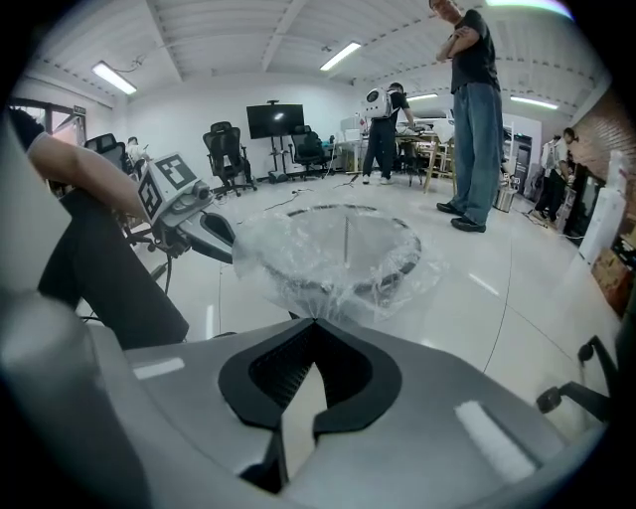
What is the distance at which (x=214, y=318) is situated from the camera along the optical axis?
389mm

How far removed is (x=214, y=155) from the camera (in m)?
1.856

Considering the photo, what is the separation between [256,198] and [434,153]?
232.4 cm

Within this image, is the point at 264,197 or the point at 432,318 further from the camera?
the point at 264,197

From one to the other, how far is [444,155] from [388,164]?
140.28 inches

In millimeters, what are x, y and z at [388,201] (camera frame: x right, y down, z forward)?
(655, -447, 1276)

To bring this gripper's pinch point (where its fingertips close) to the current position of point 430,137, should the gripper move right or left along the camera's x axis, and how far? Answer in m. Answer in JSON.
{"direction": "right", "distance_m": 1.362}

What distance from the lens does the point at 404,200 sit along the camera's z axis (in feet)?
4.237

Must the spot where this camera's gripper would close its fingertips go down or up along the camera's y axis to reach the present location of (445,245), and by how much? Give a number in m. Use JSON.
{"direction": "up", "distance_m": 0.076}

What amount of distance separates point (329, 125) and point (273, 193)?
3.088 metres

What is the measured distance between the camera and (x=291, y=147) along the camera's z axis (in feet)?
8.589

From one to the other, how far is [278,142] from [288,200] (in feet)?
8.389

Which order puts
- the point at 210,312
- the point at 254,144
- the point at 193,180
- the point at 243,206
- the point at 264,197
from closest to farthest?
the point at 193,180, the point at 210,312, the point at 243,206, the point at 264,197, the point at 254,144

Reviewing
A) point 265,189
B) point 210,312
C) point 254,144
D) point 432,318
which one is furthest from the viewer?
point 254,144

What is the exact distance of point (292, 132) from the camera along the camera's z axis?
278.8 centimetres

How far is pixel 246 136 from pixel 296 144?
1.156 m

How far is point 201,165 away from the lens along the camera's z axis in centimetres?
254.1

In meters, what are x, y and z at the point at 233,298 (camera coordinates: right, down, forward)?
(-0.286, 0.167, 0.457)

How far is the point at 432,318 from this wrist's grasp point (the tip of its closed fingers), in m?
0.426

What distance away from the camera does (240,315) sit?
1.313 feet

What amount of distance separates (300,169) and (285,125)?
3.673 ft

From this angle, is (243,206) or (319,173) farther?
(319,173)

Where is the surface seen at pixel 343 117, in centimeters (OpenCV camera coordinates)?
(74.3, -374.5, 341.4)

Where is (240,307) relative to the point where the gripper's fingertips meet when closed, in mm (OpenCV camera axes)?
(-232, 130, 318)

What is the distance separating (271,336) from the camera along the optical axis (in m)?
0.078

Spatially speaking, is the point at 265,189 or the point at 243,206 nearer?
the point at 243,206

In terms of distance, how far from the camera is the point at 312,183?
2.433 meters
